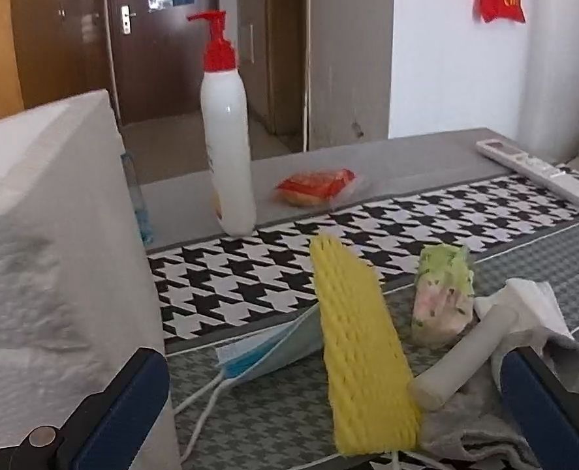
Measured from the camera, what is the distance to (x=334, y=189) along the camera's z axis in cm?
38.8

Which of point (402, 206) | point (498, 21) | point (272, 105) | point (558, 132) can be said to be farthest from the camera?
point (272, 105)

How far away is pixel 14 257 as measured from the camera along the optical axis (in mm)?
86

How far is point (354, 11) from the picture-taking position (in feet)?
4.620

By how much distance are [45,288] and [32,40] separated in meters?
1.511

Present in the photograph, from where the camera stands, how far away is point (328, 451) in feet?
0.607

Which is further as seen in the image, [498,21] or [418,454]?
[498,21]

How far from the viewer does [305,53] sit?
197.4 cm

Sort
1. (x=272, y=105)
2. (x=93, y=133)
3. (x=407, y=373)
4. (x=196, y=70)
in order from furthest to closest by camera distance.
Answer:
(x=196, y=70)
(x=272, y=105)
(x=407, y=373)
(x=93, y=133)

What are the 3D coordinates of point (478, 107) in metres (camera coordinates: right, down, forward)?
(0.770, -0.533, 1.466)

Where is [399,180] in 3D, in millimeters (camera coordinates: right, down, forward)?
(125, -62, 446)

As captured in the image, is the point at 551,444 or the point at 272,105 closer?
the point at 551,444

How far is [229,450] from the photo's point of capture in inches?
7.43

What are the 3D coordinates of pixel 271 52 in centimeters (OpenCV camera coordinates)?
(-14.2, -123.5, 253.2)

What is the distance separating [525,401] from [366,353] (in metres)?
0.097

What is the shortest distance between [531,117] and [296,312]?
1.832m

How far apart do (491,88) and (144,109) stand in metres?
3.003

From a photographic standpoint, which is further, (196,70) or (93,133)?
(196,70)

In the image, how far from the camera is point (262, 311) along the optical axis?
279 mm

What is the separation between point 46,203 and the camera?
0.306 feet

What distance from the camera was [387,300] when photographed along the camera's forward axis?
0.920 feet

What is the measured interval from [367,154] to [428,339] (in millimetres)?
334

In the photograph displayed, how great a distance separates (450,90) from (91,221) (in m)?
1.524
